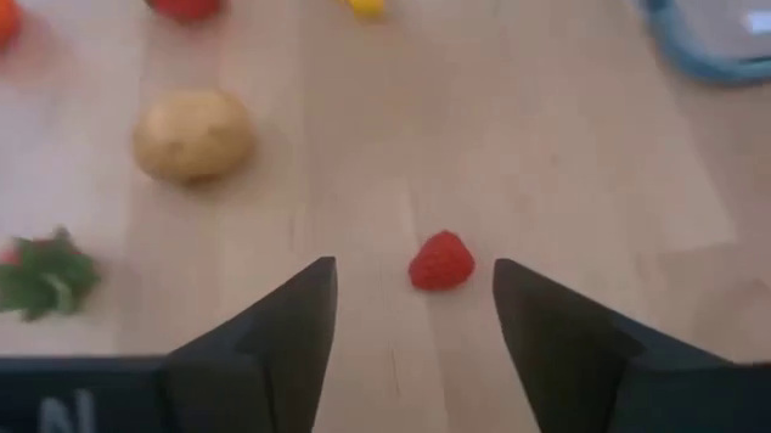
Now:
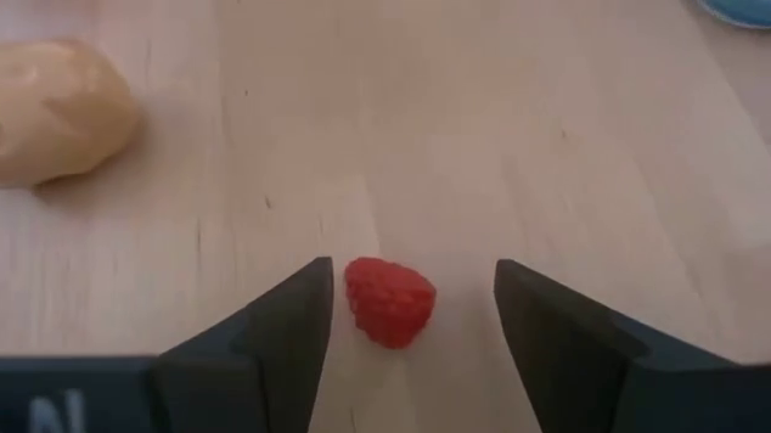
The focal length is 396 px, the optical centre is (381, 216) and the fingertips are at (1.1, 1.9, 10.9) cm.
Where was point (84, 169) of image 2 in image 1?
[221, 172]
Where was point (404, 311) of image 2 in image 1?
[444, 267]
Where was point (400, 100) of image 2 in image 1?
[434, 127]
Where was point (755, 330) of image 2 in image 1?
[680, 309]
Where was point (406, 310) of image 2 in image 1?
[446, 266]
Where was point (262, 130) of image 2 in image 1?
[334, 147]
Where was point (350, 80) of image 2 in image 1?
[398, 111]
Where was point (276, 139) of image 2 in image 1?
[344, 153]
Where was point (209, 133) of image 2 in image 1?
[299, 148]
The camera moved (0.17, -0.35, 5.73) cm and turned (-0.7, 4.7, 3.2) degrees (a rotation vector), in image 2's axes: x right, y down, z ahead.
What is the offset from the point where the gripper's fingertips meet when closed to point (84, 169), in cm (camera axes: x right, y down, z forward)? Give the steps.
Match in image 1: (221, 172)
Lens distortion: small
Without the rotation = (221, 172) rotated by (0.7, -4.7, -3.2) degrees = (179, 176)
Parallax in x = 179 - 84 = 95 px
Pixels from centre = 179 - 381 = -202 px
Depth = (focal length * move right - pixels from centre * move ahead) / parallax = (396 * 0.17 - (-202) * 5.73) / 95 = (67.32 - (-1157.46)) / 95 = 1224.78 / 95 = 12.9 cm
Right of the camera = (x - centre x) * depth / focal length = (84 - 381) * 12.9 / 396 = -9.7 cm
Down from the camera = (y - centre y) * depth / focal length = (169 - 216) * 12.9 / 396 = -1.5 cm
Offset = (right, down, depth) - fingertips = (-9.7, -1.5, 12.9) - (1.1, 1.9, 10.9) = (-10.8, -3.4, 2.0) cm
Would the fingertips close on that exact spot? no
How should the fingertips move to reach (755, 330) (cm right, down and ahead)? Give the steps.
Match in image 1: (680, 309)
Lens distortion: small
Without the rotation = (680, 309) rotated by (0.7, -4.7, -3.2) degrees = (635, 284)
Parallax in x = 635 - 755 = -120 px
Pixels from centre = 635 - 381 = 254 px
Depth = (focal length * move right - pixels from centre * move ahead) / parallax = (396 * 0.17 - 254 * 5.73) / (-120) = (67.32 - 1455.42) / (-120) = -1388.1 / (-120) = 11.6 cm
Right of the camera ≈ 11.1 cm
Down from the camera ≈ 3.4 cm
Offset = (right, down, depth) - fingertips = (11.1, 3.4, 11.6) - (1.1, 1.9, 10.9) = (10.0, 1.5, 0.7) cm
Would the fingertips close on that exact spot? no
